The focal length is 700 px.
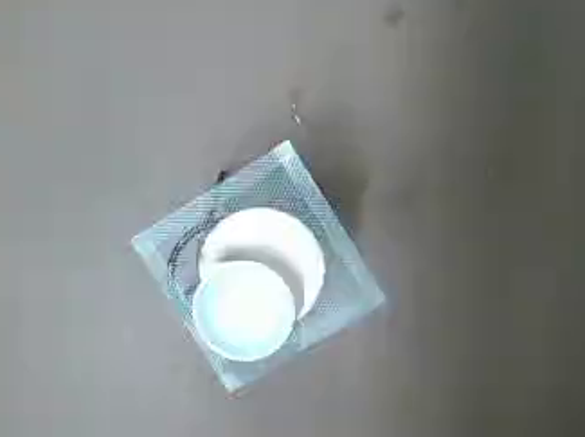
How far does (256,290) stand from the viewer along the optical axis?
0.448 m

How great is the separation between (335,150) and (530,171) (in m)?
0.161

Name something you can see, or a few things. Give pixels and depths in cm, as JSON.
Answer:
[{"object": "crucible", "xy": [252, 281], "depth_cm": 44.8}, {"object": "little square stand", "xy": [341, 299], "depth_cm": 46.9}]

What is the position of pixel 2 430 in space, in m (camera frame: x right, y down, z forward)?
(-0.269, 0.196, 0.623)

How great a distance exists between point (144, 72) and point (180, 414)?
0.297 m

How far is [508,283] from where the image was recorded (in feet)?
1.958

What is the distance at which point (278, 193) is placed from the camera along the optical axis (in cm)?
46.2

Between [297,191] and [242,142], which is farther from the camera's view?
[242,142]

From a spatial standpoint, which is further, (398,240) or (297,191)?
(398,240)

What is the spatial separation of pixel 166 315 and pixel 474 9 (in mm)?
356

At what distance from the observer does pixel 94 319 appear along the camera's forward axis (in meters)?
0.610

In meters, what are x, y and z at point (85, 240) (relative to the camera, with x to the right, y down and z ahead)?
(-0.178, 0.019, 0.602)

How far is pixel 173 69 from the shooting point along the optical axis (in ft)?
1.917

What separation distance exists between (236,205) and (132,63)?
191mm

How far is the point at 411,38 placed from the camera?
577mm

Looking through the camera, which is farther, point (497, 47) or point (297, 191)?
point (497, 47)

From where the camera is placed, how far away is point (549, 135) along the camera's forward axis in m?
0.583

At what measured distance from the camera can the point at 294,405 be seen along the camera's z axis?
0.614 meters
